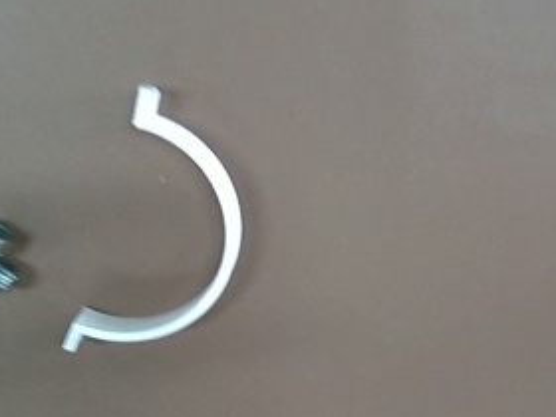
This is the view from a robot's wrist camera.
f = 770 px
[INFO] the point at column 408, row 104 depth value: 52 cm
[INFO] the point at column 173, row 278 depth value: 56 cm
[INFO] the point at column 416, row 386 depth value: 57 cm
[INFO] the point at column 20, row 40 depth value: 53 cm
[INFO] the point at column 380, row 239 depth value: 54 cm
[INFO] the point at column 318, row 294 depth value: 56 cm
